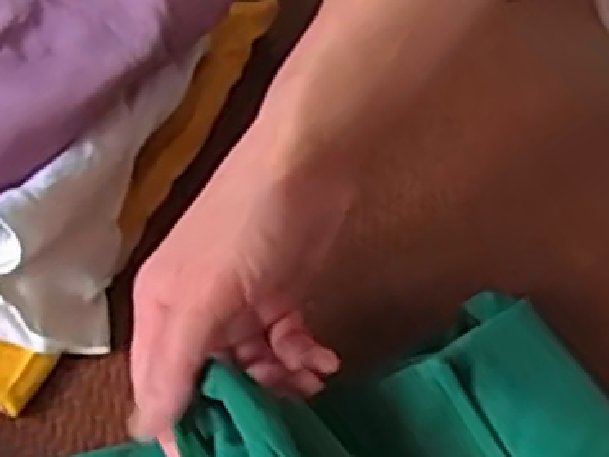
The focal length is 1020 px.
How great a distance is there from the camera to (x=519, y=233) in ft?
1.658

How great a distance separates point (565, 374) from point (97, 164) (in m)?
0.207

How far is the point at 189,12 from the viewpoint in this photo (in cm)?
48.4

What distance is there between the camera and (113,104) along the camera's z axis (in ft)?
1.405

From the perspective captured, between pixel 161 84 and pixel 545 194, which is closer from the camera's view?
pixel 161 84

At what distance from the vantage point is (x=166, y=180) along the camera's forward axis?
497mm

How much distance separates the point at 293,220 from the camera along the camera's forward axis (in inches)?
13.94

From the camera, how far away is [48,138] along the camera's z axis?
404mm

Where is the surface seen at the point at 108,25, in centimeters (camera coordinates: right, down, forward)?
(-8.6, -9.0, 44.3)

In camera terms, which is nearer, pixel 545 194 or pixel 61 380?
pixel 61 380

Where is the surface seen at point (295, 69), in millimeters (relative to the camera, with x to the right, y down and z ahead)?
(-3, -55, 354)

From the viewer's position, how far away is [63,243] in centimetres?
40.5

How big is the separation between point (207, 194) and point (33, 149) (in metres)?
0.081

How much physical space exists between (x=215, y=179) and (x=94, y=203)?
0.073 meters

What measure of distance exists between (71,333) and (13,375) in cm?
2.9

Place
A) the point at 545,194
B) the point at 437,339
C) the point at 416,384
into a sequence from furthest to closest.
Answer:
the point at 545,194 > the point at 437,339 > the point at 416,384

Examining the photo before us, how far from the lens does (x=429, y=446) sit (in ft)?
1.303

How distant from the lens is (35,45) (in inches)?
16.55

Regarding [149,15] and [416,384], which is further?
[149,15]

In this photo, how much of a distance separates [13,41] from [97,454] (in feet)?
0.568

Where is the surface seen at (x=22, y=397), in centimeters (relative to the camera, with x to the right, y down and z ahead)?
(-11.6, 6.9, 41.2)

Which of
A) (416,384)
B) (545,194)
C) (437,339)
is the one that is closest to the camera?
(416,384)

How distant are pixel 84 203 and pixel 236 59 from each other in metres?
0.165
